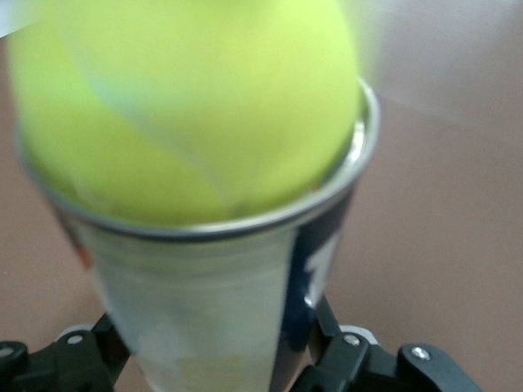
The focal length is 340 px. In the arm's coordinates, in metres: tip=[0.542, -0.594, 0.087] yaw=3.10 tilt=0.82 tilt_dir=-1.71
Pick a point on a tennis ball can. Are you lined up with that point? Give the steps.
Tennis ball can: at (216, 295)
Going straight down, the gripper lands at: (223, 313)
Offset right in the image ≈ -0.004 m
Offset up in the image ≈ -0.022 m (as if seen from straight overhead; perspective puts the point's pixel above the landing spot)
Image right, in the arm's axes = (cos(yaw), sin(yaw)) = (cos(3.10), sin(3.10)) = (-0.999, 0.042)
Image up, in the arm's axes = (-sin(yaw), cos(yaw)) = (-0.042, -0.999)
Move = offset right * image right + offset up * image up = -0.004 * (-0.999, 0.042) + (-0.022) * (-0.042, -0.999) = (0.005, 0.022) m
New position = tip + move = (0.542, -0.594) + (0.005, 0.022) = (0.547, -0.572) m
Distance to move = sqrt(0.005^2 + 0.022^2) = 0.023 m
Lined up (within 0.02 m)? 0.023 >= 0.02, so no
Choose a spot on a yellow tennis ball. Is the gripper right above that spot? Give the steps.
Yellow tennis ball: at (189, 93)
Going straight down, the gripper lands at: (223, 313)
Offset right in the image ≈ -0.019 m
Offset up in the image ≈ 0.053 m
Image right, in the arm's axes = (cos(yaw), sin(yaw)) = (cos(3.10), sin(3.10)) = (-0.999, 0.042)
Image up, in the arm's axes = (-sin(yaw), cos(yaw)) = (-0.042, -0.999)
Move = offset right * image right + offset up * image up = -0.019 * (-0.999, 0.042) + 0.053 * (-0.042, -0.999) = (0.017, -0.054) m
New position = tip + move = (0.542, -0.594) + (0.017, -0.054) = (0.559, -0.648) m
Distance to move = sqrt(0.017^2 + (-0.054)^2) = 0.057 m
Lined up (within 0.02 m)? 0.057 >= 0.02, so no
